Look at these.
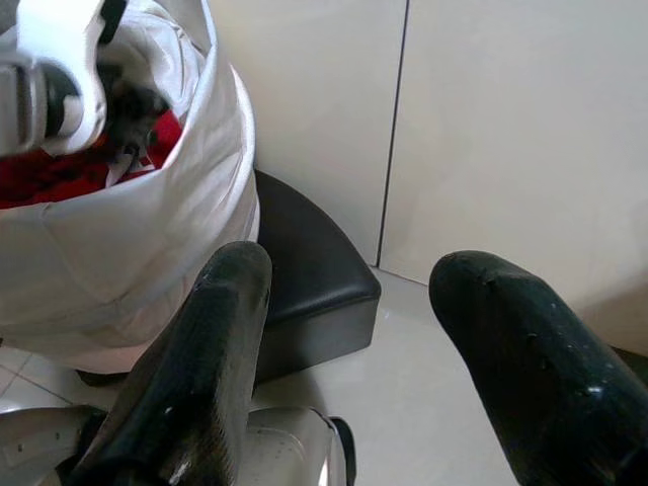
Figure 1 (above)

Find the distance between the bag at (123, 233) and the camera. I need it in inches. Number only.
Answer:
11.0
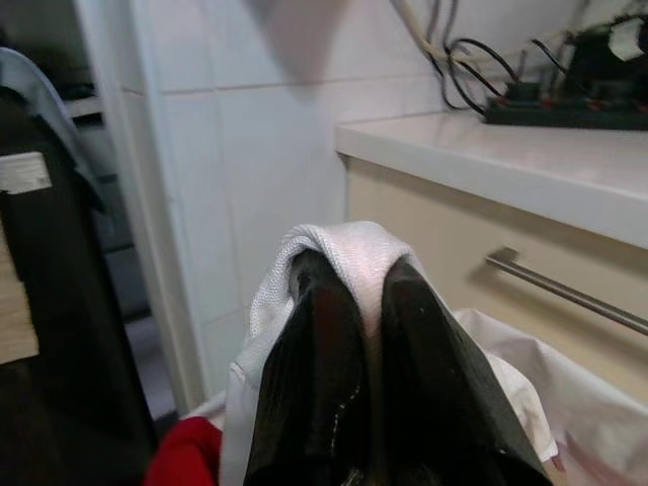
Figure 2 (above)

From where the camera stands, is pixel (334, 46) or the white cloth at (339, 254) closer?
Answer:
white cloth at (339, 254)
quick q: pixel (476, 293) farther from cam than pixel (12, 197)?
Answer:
No.
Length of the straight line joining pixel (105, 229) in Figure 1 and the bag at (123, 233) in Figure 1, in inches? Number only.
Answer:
0.5
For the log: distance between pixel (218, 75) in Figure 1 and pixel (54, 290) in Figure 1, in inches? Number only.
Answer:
7.8
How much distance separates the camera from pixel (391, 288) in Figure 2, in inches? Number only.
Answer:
3.0
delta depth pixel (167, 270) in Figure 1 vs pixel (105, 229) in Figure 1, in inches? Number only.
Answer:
2.6
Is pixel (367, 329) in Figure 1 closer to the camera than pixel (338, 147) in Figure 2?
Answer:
No.
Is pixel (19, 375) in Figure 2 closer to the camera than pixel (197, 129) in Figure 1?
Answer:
No.
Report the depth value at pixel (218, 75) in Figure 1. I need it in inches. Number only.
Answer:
12.1
